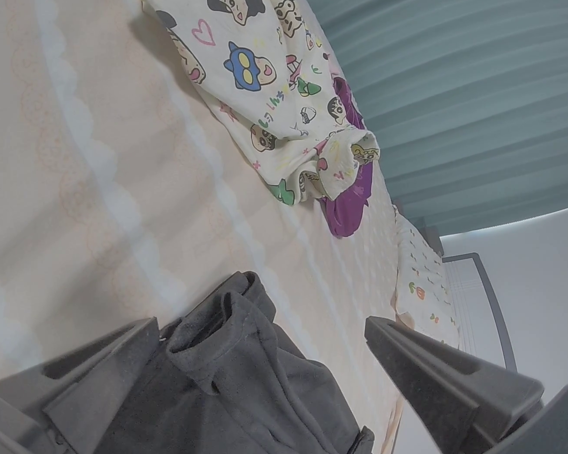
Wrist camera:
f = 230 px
Operator: Compute the depth of pixel (123,142) in camera coordinates. (in inches)
Robot: roughly 4.1 inches
Operator: Is pixel (147,245) or pixel (303,148) the nearer one?
Robot: pixel (147,245)
Operator: I'd like the distance from the camera to pixel (241,112). (in inches)
Robot: roughly 7.0 inches
Operator: Tell me the distance from the viewpoint to pixel (381,55). (in inches)
Robot: roughly 43.4 inches
